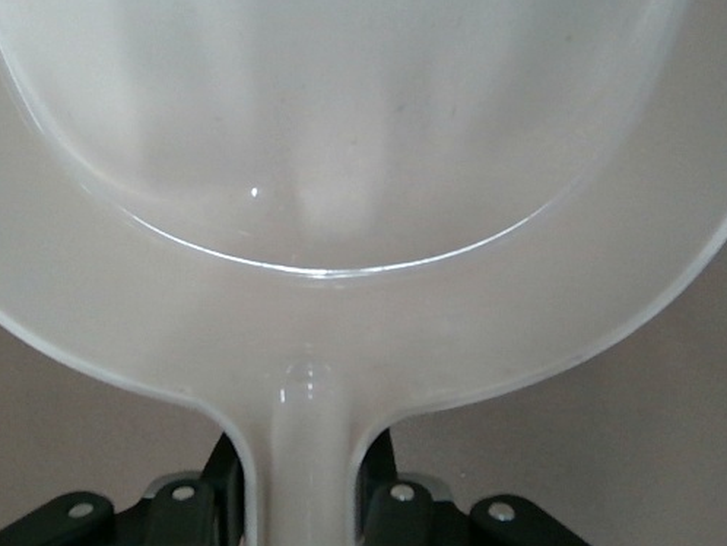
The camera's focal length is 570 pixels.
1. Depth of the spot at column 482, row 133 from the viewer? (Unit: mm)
171
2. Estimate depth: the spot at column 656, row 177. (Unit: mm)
148
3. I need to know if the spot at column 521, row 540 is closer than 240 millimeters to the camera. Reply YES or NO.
YES
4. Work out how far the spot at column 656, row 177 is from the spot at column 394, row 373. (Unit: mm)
85
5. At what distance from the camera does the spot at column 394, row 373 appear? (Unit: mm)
150
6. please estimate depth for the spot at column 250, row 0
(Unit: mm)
160
